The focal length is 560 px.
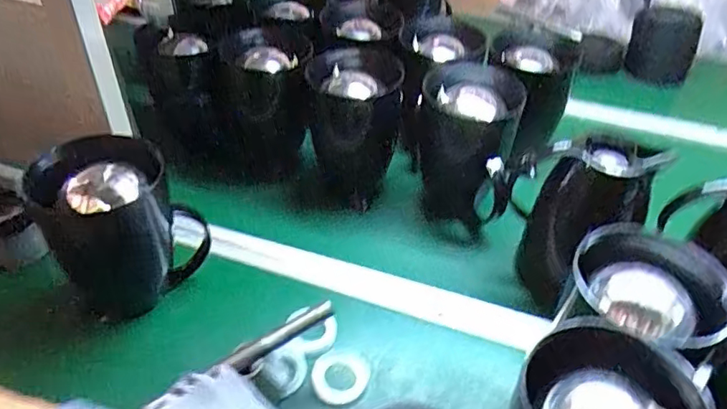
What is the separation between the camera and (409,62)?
0.838 meters

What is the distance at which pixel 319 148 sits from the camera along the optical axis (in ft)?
2.752

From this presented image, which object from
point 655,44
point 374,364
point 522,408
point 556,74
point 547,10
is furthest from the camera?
point 547,10

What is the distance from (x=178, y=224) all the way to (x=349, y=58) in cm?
33.2

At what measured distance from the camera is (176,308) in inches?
28.88

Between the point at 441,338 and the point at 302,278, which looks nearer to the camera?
the point at 441,338

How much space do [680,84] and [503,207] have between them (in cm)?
67.2

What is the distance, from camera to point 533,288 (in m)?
0.737

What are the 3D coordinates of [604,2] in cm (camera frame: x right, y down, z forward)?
(74.6, -62.4, 173.6)

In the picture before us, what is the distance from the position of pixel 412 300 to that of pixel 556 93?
0.381 meters

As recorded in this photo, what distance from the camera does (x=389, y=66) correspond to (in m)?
0.860

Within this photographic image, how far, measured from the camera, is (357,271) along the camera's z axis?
707 millimetres

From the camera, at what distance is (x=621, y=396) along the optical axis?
423 mm

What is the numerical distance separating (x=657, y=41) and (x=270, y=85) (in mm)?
822

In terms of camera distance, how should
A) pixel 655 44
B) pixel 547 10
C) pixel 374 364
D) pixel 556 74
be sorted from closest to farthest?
pixel 374 364
pixel 556 74
pixel 655 44
pixel 547 10

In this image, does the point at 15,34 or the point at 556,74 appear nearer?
the point at 15,34

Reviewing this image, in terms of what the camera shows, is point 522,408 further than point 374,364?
No

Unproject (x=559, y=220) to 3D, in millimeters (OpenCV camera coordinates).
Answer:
(236, 19, 675)

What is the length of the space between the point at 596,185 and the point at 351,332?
32.1cm

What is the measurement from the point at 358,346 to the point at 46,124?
1.752ft

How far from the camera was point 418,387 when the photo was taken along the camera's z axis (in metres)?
0.602

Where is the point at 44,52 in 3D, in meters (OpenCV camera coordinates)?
(-0.365, -0.174, 0.643)

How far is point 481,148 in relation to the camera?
0.750 meters
